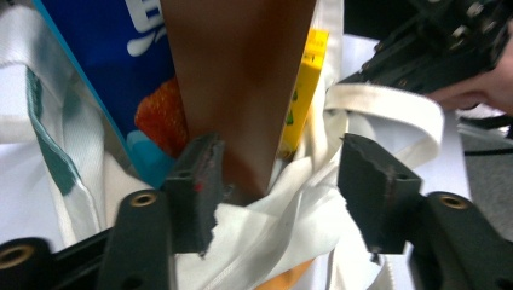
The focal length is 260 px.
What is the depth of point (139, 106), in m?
0.137
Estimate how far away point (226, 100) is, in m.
0.120
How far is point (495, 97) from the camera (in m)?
0.216
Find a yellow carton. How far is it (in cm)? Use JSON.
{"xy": [316, 46], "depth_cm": 16.3}
